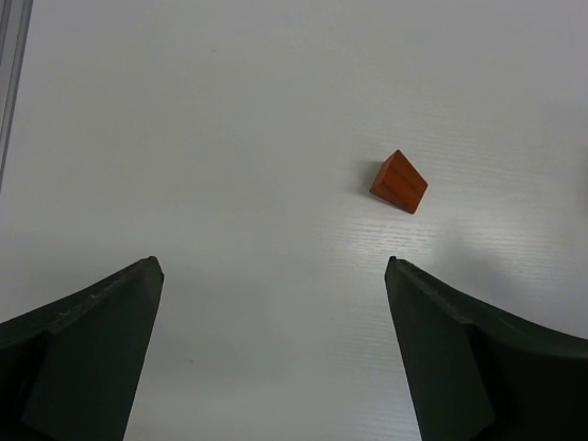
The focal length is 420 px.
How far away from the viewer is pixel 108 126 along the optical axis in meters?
0.345

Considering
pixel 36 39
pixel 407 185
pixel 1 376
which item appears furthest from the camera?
pixel 36 39

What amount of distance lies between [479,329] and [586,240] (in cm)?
34.1

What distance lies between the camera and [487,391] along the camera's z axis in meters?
0.077

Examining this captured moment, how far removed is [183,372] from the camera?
32.8 cm

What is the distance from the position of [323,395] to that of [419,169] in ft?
0.658

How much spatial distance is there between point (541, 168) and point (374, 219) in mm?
152

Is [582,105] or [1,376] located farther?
[582,105]

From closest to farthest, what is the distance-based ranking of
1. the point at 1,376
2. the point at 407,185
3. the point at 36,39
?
the point at 1,376 → the point at 407,185 → the point at 36,39

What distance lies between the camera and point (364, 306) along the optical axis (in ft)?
1.109

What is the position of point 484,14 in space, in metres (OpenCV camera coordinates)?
(0.170, -0.184, 0.367)

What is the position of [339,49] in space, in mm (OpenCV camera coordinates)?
(40, -149, 359)

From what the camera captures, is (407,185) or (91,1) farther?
(91,1)

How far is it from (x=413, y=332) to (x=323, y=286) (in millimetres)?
220

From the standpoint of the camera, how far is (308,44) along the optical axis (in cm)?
35.9

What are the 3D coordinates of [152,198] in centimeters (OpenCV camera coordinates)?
(-11.6, -1.8, 34.1)

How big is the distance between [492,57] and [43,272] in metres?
0.421

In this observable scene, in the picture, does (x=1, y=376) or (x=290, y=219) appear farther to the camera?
(x=290, y=219)

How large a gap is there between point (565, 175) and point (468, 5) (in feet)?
0.564

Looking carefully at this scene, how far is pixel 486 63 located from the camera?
362 mm

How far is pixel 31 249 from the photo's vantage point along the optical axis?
0.333 meters

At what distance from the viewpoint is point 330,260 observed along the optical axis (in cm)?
34.1

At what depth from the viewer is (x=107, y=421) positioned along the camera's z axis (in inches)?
4.19
